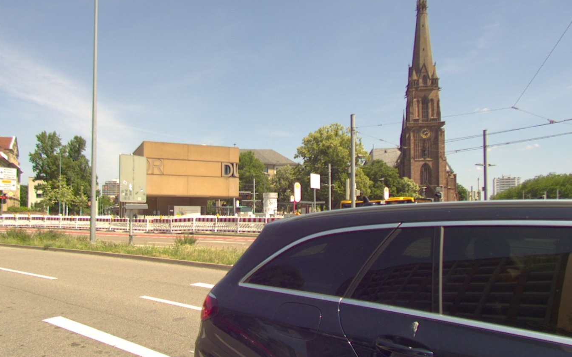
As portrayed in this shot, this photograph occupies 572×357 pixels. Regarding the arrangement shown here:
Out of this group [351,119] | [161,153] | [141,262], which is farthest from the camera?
[161,153]

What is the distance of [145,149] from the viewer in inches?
1438

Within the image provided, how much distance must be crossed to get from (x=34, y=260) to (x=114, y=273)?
175 inches

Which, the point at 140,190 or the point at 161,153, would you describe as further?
the point at 161,153

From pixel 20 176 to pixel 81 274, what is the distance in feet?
137

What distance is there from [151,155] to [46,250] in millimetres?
23090

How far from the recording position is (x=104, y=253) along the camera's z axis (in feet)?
41.8

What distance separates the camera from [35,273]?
9.18 metres

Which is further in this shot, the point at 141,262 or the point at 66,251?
the point at 66,251

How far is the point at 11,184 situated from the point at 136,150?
1480cm

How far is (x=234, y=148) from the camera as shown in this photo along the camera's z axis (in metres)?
40.5

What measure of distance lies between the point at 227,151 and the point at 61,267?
30.3 metres

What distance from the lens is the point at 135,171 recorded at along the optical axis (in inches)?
570

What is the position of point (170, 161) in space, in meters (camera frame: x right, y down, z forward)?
(-10.69, -1.52, 37.49)

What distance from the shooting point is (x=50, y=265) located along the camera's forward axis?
35.5 ft

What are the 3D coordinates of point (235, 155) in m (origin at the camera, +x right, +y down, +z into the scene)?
(-5.14, -2.18, 40.54)

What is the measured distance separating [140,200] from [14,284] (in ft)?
22.5

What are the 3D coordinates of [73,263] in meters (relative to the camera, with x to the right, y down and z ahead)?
(-5.93, 2.29, 11.05)

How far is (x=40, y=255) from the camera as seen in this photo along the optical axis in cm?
1322

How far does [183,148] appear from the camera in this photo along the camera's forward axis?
1502 inches

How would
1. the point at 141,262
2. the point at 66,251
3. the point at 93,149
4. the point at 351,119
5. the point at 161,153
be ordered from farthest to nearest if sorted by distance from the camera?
the point at 161,153, the point at 351,119, the point at 93,149, the point at 66,251, the point at 141,262

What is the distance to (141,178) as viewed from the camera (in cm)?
1464
